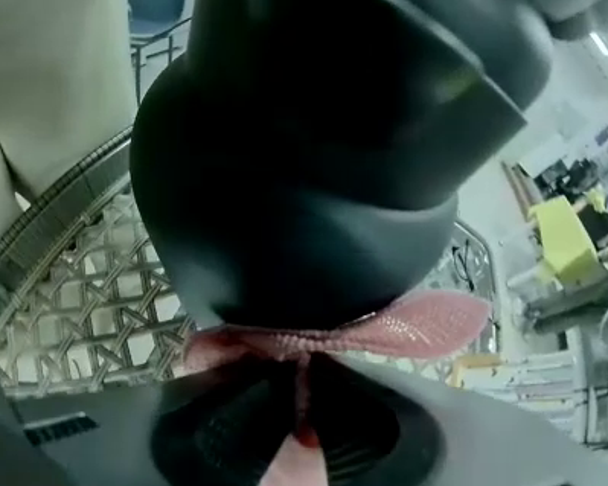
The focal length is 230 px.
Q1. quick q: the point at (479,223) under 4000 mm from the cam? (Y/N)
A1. Y

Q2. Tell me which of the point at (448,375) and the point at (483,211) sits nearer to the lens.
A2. the point at (448,375)

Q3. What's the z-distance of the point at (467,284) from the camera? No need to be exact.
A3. 325 mm

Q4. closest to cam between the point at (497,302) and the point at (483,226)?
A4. the point at (497,302)

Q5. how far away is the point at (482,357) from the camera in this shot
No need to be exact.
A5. 221 mm

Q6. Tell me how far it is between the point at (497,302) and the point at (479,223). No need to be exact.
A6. 2050 mm

